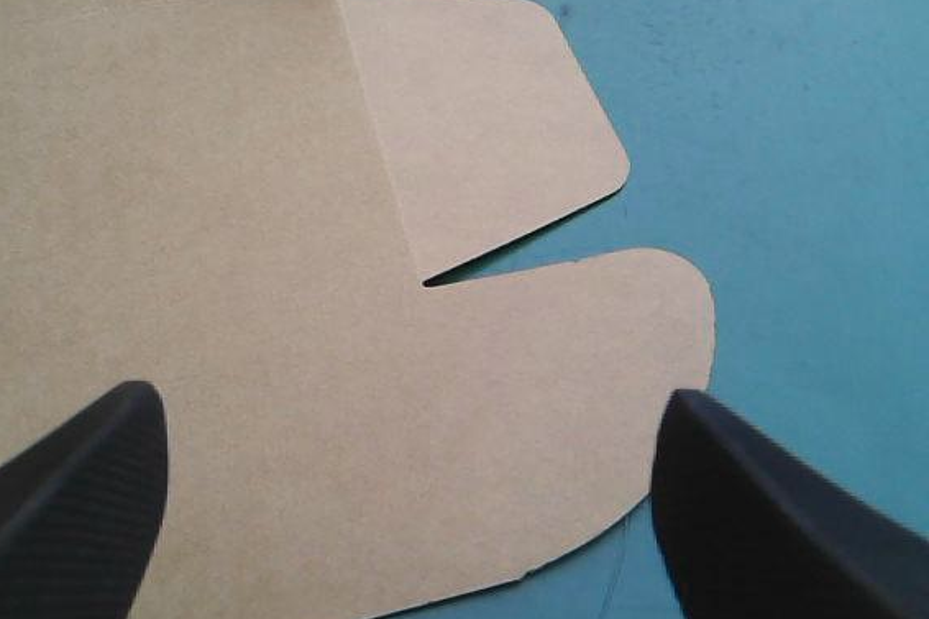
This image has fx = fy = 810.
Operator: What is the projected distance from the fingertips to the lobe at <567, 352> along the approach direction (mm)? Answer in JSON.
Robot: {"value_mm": 145}
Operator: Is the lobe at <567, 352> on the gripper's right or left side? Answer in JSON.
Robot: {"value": "right"}
